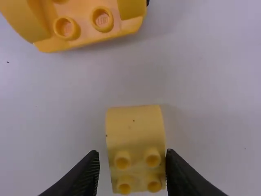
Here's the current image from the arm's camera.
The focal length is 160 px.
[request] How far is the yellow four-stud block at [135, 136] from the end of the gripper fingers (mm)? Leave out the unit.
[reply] 19
